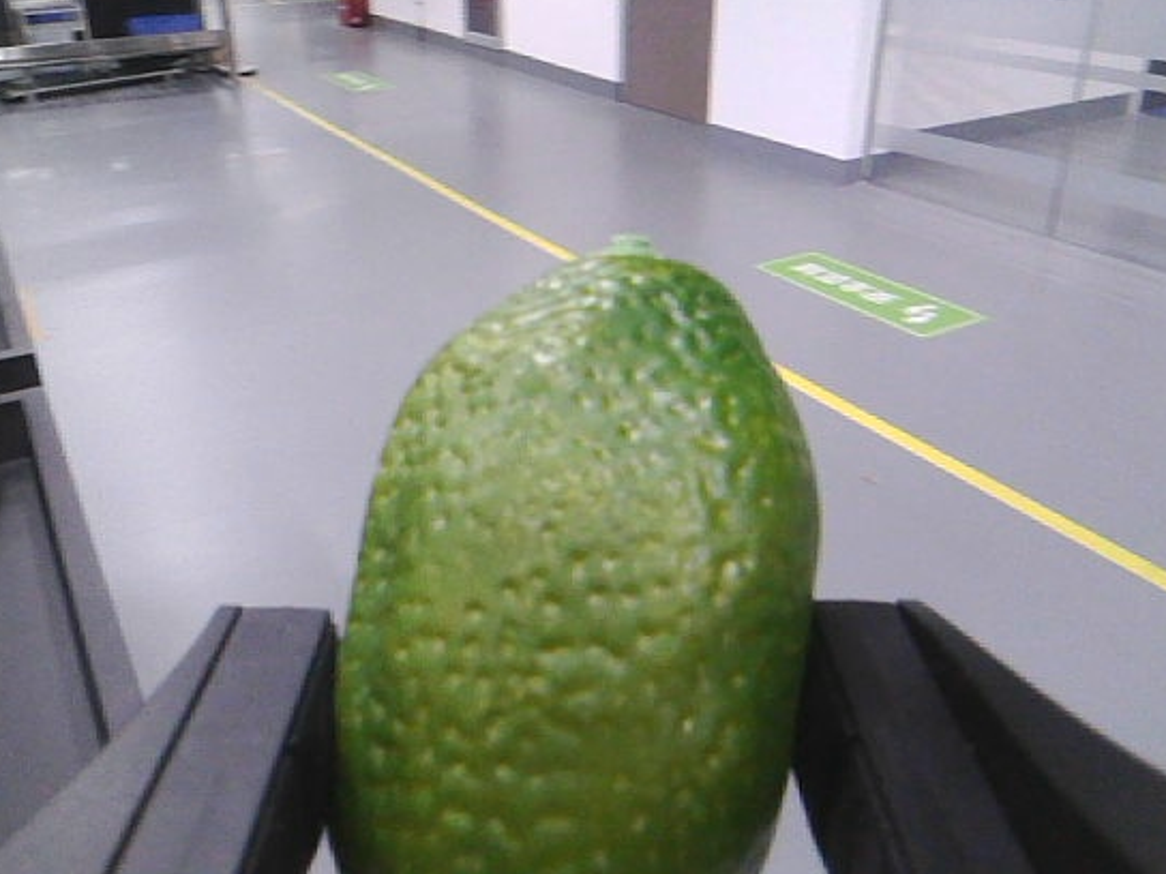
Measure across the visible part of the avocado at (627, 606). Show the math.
Real size ≈ 4.6 cm
Edges: (356, 572), (809, 629)
Apparent size = √((809 − 356)² + (629 − 572)²) = 457 px
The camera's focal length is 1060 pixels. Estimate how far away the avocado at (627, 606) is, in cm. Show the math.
Distance from the camera = focal length × real size / apparent size = 1060 × 4.6 / 457 = 10.7 cm
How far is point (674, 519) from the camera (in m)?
0.101
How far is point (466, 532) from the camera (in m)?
0.103
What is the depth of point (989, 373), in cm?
288.8
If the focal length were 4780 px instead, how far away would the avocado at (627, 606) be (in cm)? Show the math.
Distance from the camera = focal length × real size / apparent size = 4780 × 4.6 / 457 = 48.1 cm
